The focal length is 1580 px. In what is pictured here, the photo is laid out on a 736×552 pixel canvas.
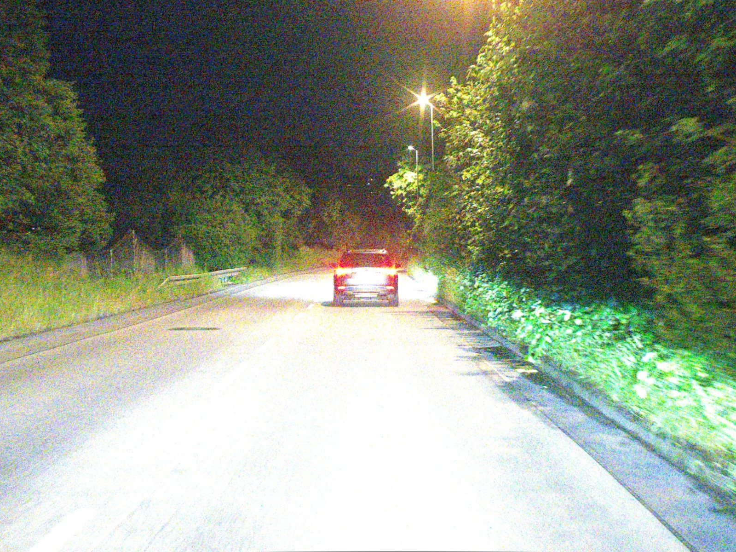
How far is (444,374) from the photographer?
65.1ft

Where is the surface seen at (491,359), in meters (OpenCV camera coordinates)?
(1.77, 1.19, 22.53)

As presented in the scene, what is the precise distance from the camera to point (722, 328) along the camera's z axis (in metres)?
9.53

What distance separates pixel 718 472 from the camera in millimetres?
10222

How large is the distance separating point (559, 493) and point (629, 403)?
13.9 ft

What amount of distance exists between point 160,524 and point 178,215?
59221mm

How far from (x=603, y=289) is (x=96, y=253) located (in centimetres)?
2731

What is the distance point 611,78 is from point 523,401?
3431 mm

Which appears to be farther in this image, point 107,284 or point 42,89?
point 107,284

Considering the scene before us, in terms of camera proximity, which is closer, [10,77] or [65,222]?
[10,77]

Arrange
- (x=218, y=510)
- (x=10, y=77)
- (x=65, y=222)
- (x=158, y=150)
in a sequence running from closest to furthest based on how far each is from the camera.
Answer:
(x=218, y=510), (x=10, y=77), (x=65, y=222), (x=158, y=150)

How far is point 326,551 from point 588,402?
8.26 m

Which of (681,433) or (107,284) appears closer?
(681,433)

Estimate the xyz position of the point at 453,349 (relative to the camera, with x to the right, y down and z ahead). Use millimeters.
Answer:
(1350, 1163, 24924)

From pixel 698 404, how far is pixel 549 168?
8823 millimetres

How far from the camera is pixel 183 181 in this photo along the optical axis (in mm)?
76338

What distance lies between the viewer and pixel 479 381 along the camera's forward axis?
61.3 feet

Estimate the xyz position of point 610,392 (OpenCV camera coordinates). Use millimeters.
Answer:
(2410, 1150, 15633)

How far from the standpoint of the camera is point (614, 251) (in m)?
15.2

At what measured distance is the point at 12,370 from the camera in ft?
67.0

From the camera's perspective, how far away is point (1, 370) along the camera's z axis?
803 inches

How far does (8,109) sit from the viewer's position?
92.5ft

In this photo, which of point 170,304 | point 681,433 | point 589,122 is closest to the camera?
point 681,433
